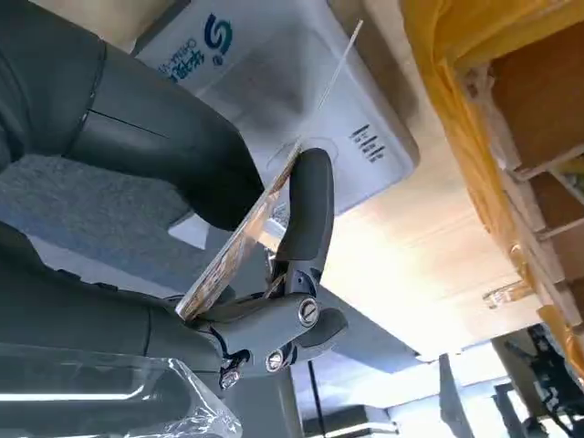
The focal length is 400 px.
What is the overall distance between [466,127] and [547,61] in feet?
0.095

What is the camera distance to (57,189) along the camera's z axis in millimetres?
1186

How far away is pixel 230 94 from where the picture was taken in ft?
0.482

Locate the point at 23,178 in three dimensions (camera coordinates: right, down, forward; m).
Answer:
(-0.806, -0.122, 1.126)

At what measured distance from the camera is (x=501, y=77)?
5.14 inches

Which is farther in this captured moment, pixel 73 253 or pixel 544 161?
pixel 73 253

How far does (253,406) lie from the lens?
3.342 feet

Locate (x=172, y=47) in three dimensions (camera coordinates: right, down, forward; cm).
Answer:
(-4.2, -5.9, 13.4)

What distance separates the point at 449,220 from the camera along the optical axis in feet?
0.944

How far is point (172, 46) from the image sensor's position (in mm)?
133

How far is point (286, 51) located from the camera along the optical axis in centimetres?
13.6

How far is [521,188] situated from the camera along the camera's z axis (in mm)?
119

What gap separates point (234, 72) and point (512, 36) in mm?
85

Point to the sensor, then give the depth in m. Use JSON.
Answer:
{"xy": [281, 64], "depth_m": 0.139}

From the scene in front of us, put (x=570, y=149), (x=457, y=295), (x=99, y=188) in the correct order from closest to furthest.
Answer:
(x=570, y=149) → (x=457, y=295) → (x=99, y=188)

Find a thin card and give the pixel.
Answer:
(244,245)

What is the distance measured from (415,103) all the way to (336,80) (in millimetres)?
67

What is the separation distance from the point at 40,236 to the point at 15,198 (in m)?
0.202

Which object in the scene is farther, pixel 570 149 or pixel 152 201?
pixel 152 201
